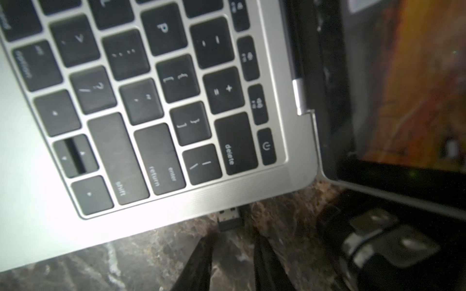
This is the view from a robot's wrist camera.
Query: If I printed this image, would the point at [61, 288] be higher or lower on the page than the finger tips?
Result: lower
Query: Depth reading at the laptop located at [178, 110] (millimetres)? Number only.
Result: 76
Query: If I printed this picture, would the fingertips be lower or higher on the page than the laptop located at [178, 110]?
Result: lower
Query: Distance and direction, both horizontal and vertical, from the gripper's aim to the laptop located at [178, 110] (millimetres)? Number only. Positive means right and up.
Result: (-25, 69)
